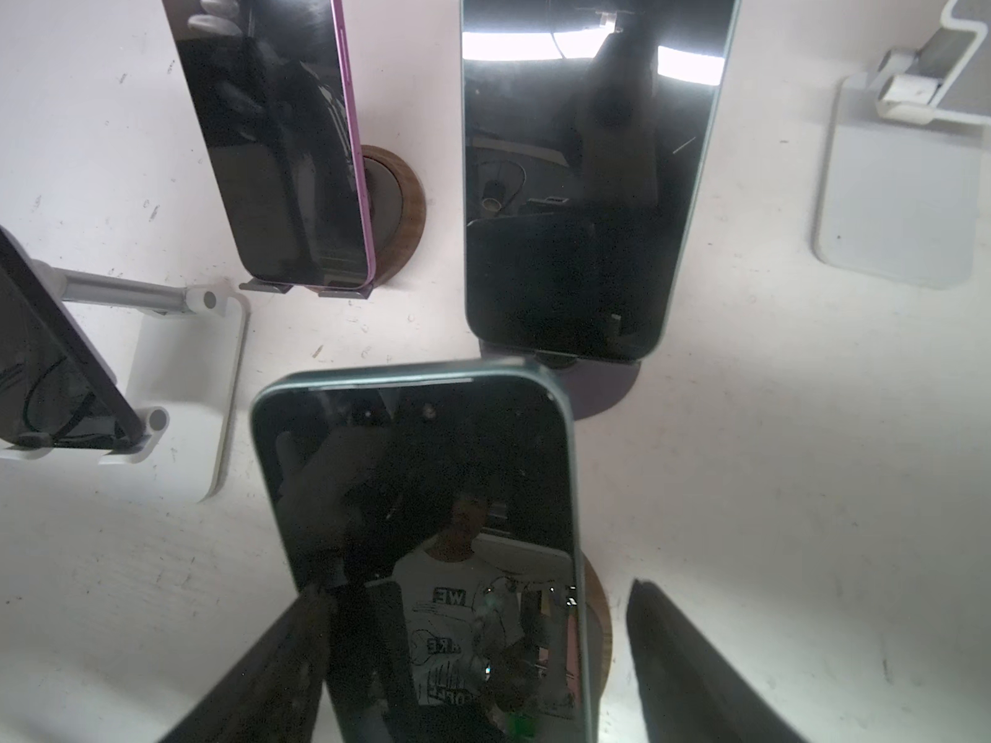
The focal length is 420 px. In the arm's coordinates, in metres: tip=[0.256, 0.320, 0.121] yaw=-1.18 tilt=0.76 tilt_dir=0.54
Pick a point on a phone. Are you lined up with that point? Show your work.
Phone: pixel (424, 514)
Going straight down, the gripper lands at: (483, 604)
Gap right in the picture ≈ -0.011 m
Gap up in the picture ≈ 0.018 m
Picture right, in the arm's axes = (cos(yaw), sin(yaw)) = (cos(-1.18), sin(-1.18)) = (0.381, -0.925)
Picture up, in the arm's axes = (-sin(yaw), cos(yaw)) = (0.925, 0.381)
Move = gap right × picture right + gap up × picture up = -0.011 × (0.381, -0.925) + 0.018 × (0.925, 0.381) = (0.012, 0.017) m
Goal = tip + move = (0.256, 0.320) + (0.012, 0.017) = (0.268, 0.337) m
Distance to move = √(0.012² + 0.017²) = 0.021 m
Lined up (within 0.02 m)? 0.021 ≥ 0.02, so no
